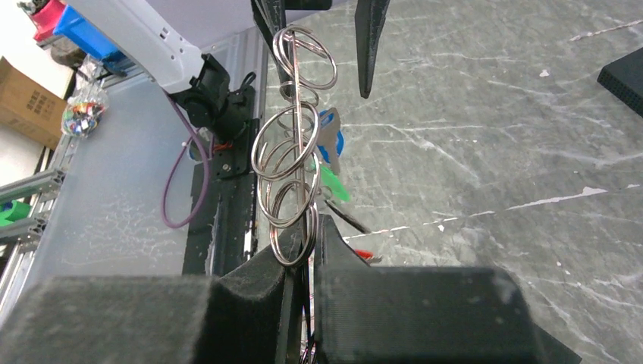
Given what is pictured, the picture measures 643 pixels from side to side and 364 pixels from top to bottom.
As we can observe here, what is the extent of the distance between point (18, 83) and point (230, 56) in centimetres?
230.4

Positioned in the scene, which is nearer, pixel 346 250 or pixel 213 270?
pixel 346 250

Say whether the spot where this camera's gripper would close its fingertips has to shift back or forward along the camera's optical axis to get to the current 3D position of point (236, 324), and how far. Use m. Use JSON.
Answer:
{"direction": "back", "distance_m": 0.110}

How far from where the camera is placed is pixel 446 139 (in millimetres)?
449

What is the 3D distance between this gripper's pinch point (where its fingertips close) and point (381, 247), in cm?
28.1

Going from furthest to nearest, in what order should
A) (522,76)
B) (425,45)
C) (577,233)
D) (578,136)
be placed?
(425,45) > (522,76) > (578,136) > (577,233)

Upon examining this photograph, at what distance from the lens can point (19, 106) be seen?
209.1 cm

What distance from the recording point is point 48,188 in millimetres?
734

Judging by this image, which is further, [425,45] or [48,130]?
[48,130]

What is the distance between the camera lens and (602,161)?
36.8 centimetres

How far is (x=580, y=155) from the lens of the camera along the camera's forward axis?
1.242 ft

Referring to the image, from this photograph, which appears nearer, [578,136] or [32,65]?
[578,136]

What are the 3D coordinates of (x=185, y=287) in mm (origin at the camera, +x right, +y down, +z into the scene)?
(-14, 11, 33)

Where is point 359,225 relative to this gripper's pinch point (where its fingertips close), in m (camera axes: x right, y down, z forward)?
(0.047, 0.040, 0.277)

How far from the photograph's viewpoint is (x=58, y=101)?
7.845 ft

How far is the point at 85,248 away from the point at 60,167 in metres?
0.285

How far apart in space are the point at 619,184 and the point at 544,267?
0.408 ft

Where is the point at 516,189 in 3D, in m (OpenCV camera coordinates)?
(0.223, 0.011, 0.386)

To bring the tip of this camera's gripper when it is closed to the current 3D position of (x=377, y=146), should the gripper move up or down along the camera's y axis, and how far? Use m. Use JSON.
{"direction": "up", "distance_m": 0.068}

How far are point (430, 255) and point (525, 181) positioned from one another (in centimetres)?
14.3

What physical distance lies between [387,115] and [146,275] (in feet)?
1.496

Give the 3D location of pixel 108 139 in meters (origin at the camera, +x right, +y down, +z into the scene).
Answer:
(-0.500, -0.093, 0.746)

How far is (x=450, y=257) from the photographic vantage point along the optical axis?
0.378 meters

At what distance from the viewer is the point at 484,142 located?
1.403 feet

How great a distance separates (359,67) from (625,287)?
1.082 ft

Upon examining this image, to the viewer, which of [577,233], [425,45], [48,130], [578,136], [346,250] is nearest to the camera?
[346,250]

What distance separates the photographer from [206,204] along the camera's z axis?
54.5 centimetres
